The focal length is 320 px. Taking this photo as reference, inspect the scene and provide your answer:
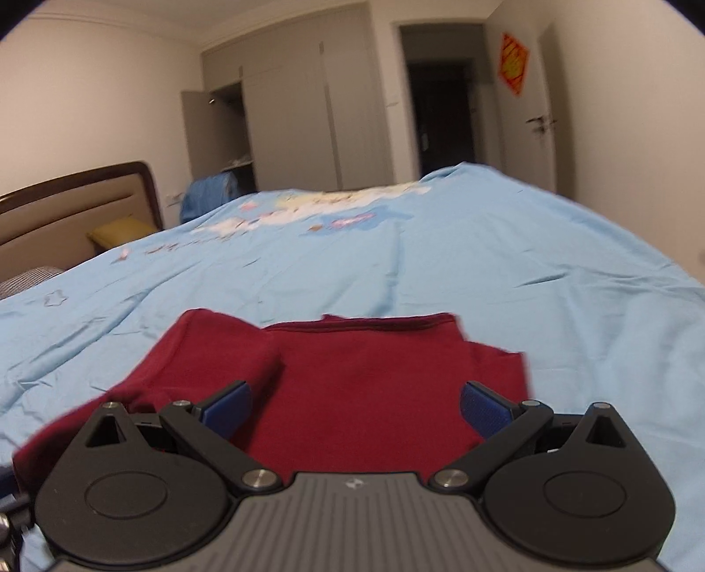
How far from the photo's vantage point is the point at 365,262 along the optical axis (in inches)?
18.28

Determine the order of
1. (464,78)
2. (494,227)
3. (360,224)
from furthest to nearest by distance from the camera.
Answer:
(464,78) → (360,224) → (494,227)

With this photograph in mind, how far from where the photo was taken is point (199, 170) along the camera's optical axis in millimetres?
2734

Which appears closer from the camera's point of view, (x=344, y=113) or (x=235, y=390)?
(x=235, y=390)

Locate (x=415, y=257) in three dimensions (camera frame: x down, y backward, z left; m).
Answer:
(-0.062, -0.456, -0.082)

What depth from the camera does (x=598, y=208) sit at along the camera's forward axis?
5.476ft

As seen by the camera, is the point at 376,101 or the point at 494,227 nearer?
the point at 494,227

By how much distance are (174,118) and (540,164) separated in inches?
118.72

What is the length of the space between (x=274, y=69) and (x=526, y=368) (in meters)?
3.25

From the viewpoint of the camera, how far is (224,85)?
2573 mm

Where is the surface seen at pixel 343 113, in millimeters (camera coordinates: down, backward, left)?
(-1623, -2511, 122)

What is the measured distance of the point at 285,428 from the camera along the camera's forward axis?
191 millimetres

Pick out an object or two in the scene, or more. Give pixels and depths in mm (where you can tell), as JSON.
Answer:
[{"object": "brown headboard", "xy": [74, 207]}, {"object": "yellow pillow", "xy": [119, 230], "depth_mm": 1504}, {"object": "red sweater", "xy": [366, 386], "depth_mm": 218}, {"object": "blue bed cover", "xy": [507, 264], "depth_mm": 381}]

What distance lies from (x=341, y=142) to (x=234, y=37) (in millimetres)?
1698

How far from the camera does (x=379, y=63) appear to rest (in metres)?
2.27

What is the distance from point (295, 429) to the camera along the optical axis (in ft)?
0.62

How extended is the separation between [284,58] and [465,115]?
2.31 m

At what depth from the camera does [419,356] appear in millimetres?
237
